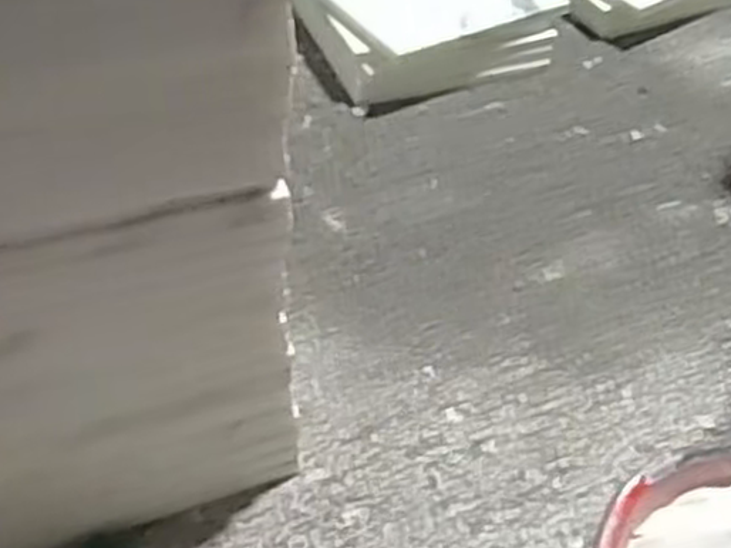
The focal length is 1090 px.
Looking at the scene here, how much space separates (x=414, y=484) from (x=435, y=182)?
243mm

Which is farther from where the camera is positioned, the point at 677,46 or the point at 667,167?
the point at 677,46

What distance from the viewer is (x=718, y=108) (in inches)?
30.36

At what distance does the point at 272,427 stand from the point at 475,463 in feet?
0.34

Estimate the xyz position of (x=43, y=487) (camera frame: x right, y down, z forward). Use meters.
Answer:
(-0.138, 0.092, 0.481)

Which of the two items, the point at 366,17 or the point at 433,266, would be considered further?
the point at 366,17

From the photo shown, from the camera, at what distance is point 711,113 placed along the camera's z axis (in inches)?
30.18

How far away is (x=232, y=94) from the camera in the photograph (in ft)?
1.24

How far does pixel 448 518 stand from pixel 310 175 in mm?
276

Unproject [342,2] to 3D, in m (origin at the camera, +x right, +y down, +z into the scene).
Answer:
(-0.017, -0.195, 0.779)

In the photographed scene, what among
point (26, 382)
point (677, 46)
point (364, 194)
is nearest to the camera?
point (26, 382)

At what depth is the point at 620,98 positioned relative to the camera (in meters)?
0.78

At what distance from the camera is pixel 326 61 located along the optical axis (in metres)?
0.81

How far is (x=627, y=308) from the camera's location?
62.1 cm

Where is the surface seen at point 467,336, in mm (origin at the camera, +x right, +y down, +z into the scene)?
(57, 35, 604)

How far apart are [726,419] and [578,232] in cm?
15.9

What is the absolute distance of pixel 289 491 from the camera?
52.8 cm

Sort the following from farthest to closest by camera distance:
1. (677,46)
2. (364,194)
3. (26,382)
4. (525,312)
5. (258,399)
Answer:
(677,46)
(364,194)
(525,312)
(258,399)
(26,382)

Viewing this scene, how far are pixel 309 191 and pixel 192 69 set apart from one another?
338 mm

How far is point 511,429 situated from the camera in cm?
55.4

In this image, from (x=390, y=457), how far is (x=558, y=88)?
0.35m

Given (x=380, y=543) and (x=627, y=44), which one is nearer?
(x=380, y=543)

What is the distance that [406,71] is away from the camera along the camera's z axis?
29.57 inches
